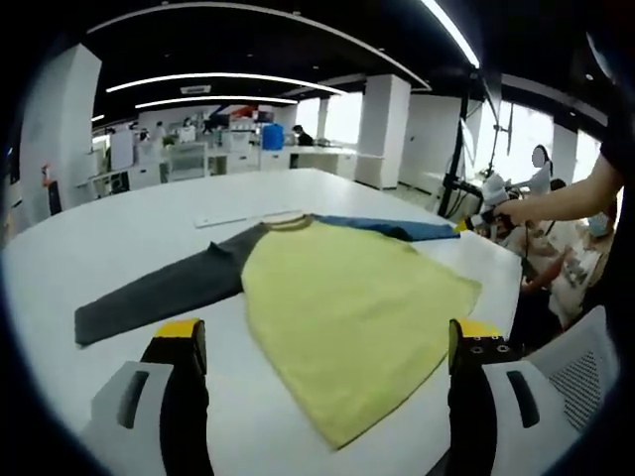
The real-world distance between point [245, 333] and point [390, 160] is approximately four hundred fifty-five centimetres.
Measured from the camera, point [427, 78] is three hundred twenty centimetres away.
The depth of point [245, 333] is twenty-one centimetres.
